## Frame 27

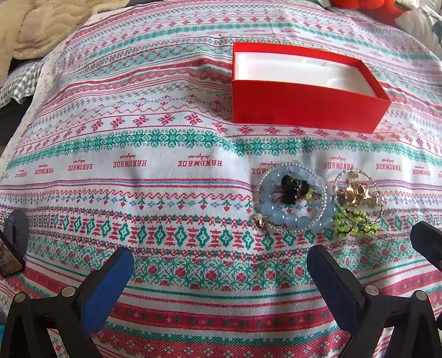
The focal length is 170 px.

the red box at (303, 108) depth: 187 mm.
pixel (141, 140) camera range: 190 mm.
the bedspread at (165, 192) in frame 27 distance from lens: 179 mm.
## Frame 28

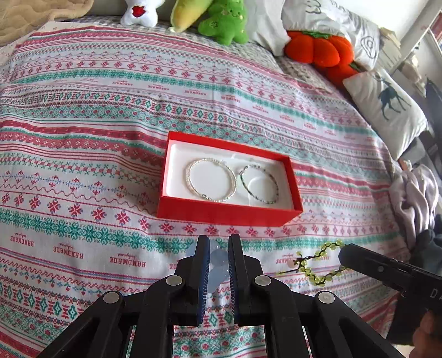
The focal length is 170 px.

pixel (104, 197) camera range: 209 mm.
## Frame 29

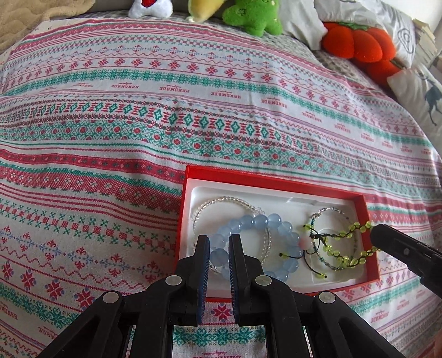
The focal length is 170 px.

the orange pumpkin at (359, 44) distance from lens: 454 mm.
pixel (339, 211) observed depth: 178 mm.
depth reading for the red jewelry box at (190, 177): 155 mm.
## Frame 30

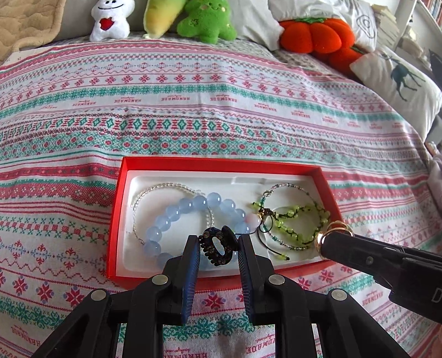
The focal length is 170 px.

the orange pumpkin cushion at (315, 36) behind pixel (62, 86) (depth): 287 mm.
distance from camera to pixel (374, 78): 505 mm.
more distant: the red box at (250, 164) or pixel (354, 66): Pixel (354, 66).
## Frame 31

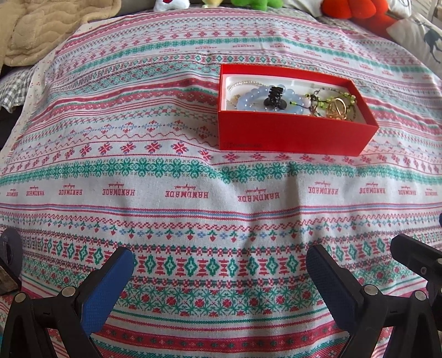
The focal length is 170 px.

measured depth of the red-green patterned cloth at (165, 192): 192 mm.
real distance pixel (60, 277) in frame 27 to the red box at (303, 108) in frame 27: 306 mm.
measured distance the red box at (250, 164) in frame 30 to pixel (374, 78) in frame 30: 729 mm.
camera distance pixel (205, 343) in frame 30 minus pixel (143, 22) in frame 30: -257 mm.
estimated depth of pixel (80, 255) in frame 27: 152 mm.
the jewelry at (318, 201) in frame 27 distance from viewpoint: 168 mm.
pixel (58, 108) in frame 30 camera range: 226 mm.
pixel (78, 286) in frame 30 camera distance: 115 mm.
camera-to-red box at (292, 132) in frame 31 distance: 195 mm.
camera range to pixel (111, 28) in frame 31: 350 mm.
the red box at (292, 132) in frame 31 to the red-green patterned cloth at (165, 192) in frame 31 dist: 142 mm.
